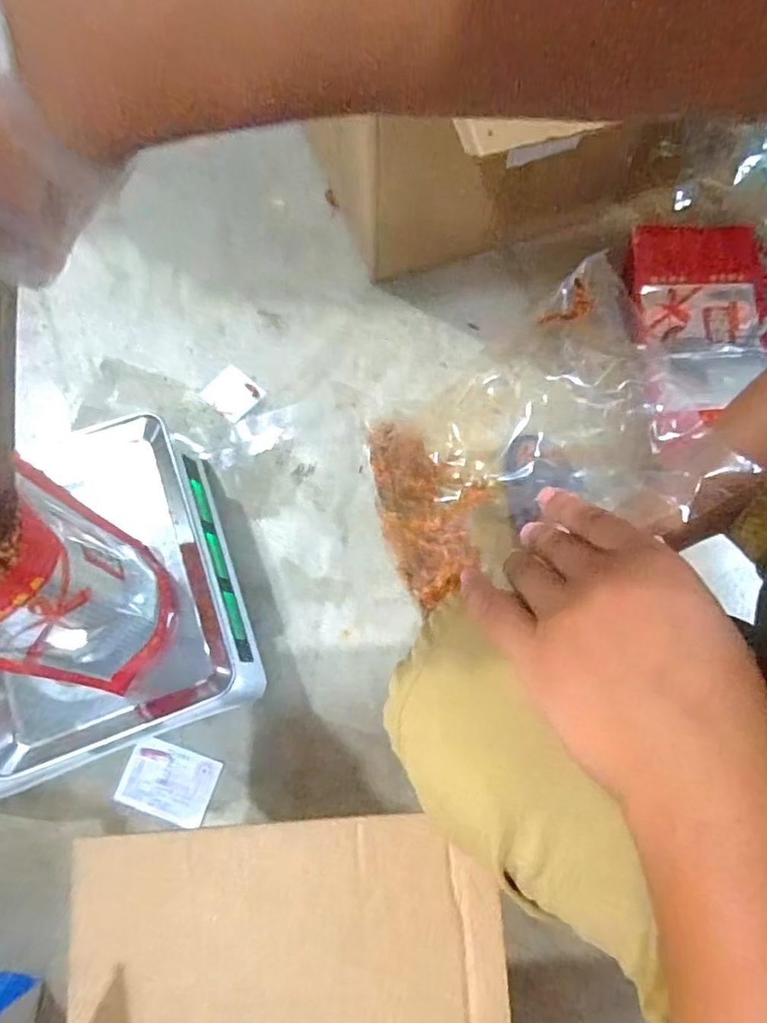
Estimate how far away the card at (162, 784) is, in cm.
61.4
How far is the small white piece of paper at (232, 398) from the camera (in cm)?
77.6
